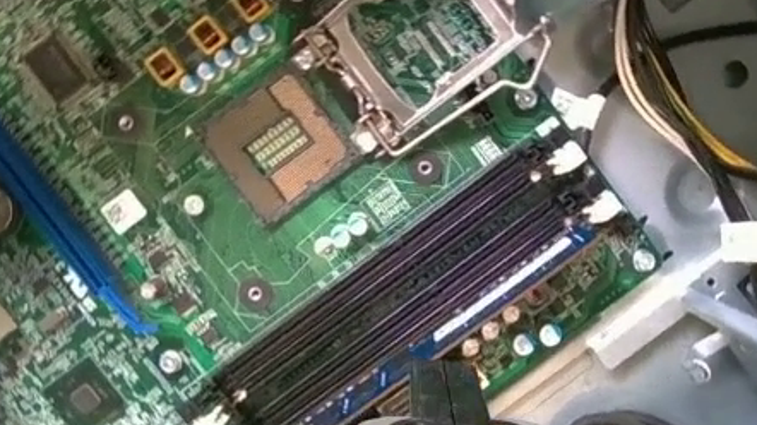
1. How wide does the hand have to open to take the open CPU socket seen at (x=280, y=143)? Tell me briefly.
Somewhere near 0.04 m.
